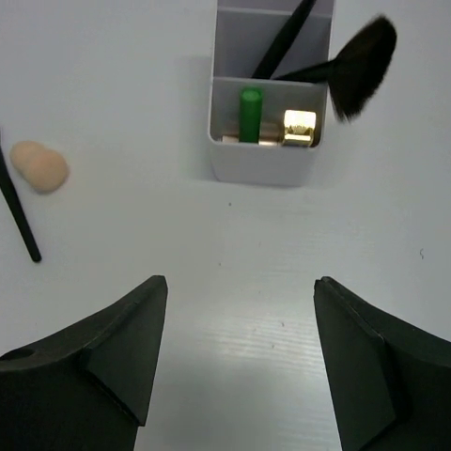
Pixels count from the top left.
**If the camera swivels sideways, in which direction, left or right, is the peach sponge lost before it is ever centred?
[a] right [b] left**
a

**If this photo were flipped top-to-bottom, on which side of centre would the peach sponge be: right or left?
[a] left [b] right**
a

